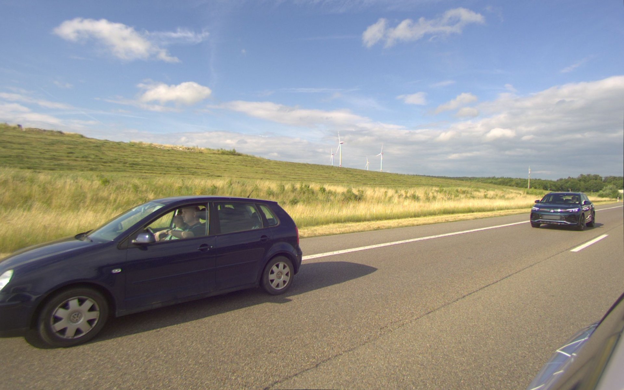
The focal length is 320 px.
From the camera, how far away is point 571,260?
23.7 ft

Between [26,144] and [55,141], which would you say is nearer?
[26,144]

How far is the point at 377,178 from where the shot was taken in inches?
2887

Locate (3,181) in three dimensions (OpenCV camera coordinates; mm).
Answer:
(-19842, -618, 20997)

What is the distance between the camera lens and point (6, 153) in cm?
3344

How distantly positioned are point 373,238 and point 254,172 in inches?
1656

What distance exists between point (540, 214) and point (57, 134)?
77.1 metres

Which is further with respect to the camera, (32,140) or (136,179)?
(32,140)

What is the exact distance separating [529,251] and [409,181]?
230ft

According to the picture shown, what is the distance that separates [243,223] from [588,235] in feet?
42.2

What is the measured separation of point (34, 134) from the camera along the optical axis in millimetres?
55257

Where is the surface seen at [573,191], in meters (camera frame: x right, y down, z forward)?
(12.24, -0.01, 14.88)

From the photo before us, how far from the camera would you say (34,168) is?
1158 inches

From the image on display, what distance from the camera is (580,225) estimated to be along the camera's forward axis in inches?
539

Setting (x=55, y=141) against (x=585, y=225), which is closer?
(x=585, y=225)

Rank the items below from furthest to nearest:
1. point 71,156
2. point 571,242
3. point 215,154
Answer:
point 215,154 > point 71,156 > point 571,242

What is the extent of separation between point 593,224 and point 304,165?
65551 mm

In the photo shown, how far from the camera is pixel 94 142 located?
5566cm

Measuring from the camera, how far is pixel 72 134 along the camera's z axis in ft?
223

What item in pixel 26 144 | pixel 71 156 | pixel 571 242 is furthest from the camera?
pixel 26 144

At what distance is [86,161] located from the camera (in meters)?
36.8

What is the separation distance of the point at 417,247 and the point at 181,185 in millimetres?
24789

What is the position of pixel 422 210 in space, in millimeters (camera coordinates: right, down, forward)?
(7923, 1300, 22354)
